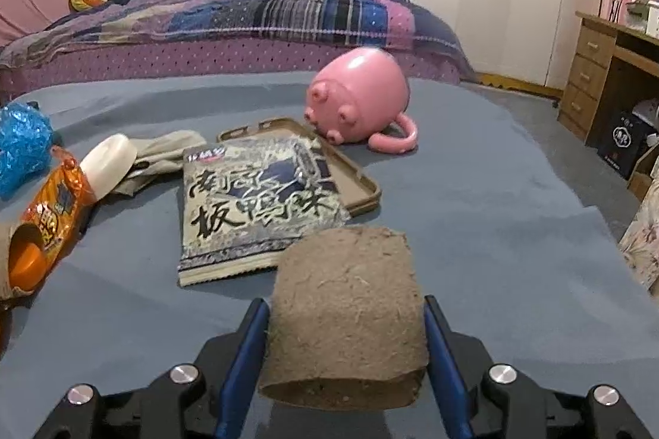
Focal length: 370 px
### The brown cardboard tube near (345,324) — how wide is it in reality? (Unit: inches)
1.9 in

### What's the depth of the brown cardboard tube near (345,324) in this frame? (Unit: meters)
0.100 m

